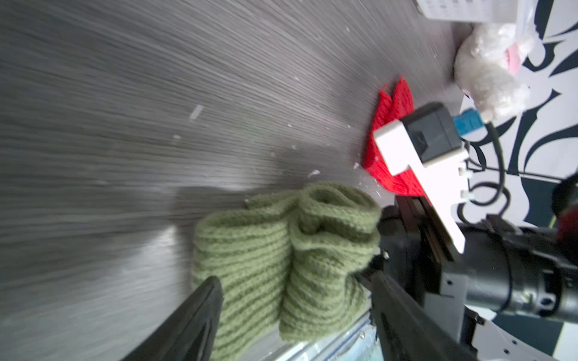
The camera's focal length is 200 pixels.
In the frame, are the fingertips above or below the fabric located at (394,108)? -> Below.
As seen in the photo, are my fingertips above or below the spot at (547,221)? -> Below.
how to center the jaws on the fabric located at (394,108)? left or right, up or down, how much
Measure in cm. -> Right by 12.8cm, up by 4.3cm.
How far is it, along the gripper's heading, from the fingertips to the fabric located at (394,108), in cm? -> Roughly 19.9cm.
